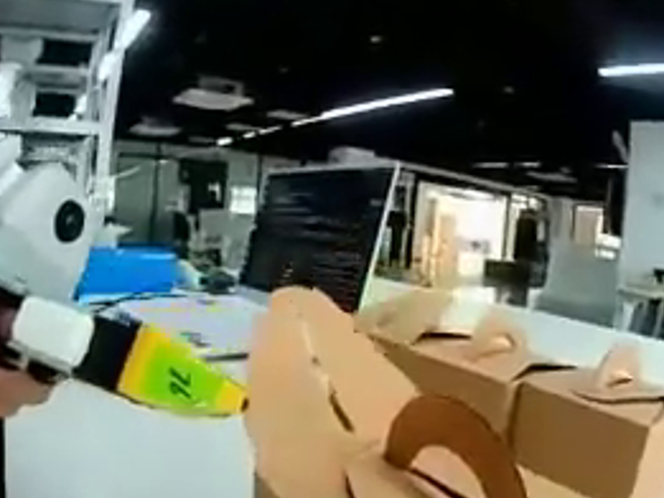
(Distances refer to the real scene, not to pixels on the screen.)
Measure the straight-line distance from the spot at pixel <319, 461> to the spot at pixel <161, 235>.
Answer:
around 20.0 feet
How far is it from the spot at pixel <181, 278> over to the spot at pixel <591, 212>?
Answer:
around 16.4 feet
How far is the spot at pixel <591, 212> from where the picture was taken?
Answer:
around 16.9 feet
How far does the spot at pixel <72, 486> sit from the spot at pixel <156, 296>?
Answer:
around 2.3 feet
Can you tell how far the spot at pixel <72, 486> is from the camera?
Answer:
around 0.9 feet
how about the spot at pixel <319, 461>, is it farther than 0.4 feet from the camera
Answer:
yes
